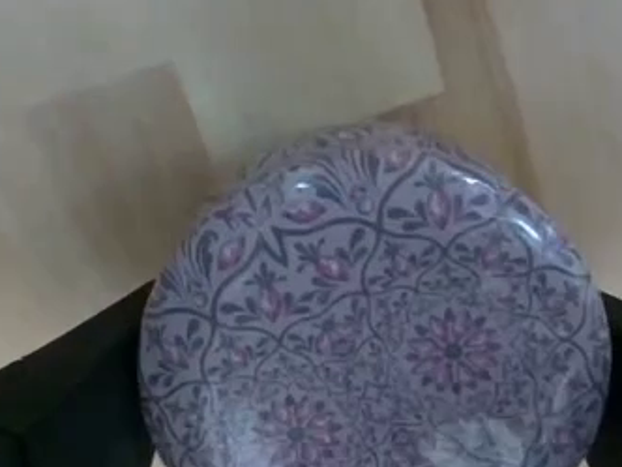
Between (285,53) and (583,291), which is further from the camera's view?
(285,53)

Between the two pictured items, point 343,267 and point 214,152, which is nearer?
point 343,267

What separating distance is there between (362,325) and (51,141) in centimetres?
7.2

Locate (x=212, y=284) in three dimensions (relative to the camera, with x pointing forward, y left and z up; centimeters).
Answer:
(7.9, 1.3, -0.6)

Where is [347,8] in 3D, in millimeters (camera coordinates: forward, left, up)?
(106, -6, 39)

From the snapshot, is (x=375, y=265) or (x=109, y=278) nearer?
(x=375, y=265)

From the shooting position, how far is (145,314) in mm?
81

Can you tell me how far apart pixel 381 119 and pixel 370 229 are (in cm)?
4.0

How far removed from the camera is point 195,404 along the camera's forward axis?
3.23 inches

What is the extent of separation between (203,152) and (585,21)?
0.237ft

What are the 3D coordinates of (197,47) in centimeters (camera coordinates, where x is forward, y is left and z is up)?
(10.9, 2.0, 3.3)

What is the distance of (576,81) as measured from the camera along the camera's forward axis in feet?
0.354

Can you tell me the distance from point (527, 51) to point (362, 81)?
0.030 m

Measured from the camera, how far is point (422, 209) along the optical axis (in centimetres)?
7.6

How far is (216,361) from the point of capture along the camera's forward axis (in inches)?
3.18

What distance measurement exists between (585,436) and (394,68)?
0.066 metres

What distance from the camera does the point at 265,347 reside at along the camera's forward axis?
0.080 meters

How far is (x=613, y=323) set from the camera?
87mm

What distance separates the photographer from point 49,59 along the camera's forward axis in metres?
0.110

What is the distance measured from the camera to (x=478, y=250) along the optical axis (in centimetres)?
7.7

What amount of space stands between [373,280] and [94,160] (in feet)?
0.213
